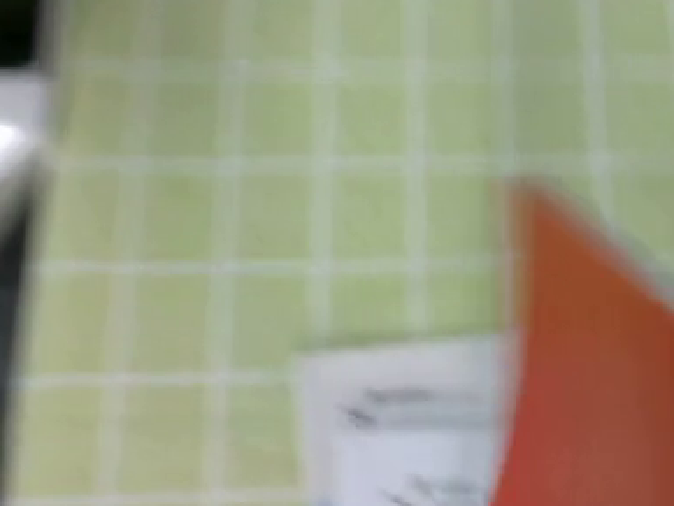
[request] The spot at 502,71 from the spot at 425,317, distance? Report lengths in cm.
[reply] 12.2
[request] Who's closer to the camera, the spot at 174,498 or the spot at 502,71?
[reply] spot at 174,498
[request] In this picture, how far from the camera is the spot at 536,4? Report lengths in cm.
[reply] 48.9
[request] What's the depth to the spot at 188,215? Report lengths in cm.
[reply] 44.8
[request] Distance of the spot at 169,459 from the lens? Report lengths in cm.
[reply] 40.9
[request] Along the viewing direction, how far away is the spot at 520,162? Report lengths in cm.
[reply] 45.9
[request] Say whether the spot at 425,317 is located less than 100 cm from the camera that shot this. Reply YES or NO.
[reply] YES
